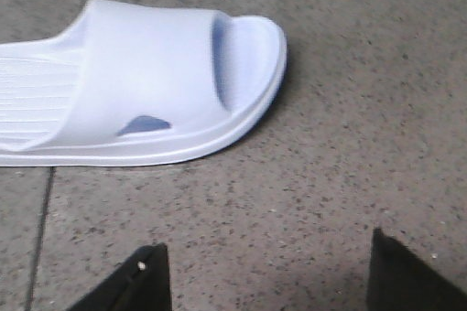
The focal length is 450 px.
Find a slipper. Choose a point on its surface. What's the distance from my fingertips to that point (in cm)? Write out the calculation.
Where the fingertips would meet: at (270, 275), depth ≈ 11.7 cm
Slipper: at (140, 85), depth ≈ 26.0 cm
Forward = object depth − fingertip depth = 26.0 − 11.7 = 14.3 cm
Right of the fingertips ≈ -7.1 cm
Down from the fingertips ≈ -7.0 cm
Distance = √(forward² + right² + down²) = √(14.3² + (-7.1)² + (-7.0)²) = 17.4 cm
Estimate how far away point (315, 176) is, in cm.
27.6
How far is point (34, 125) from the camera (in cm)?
27.8
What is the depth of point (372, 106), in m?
0.30
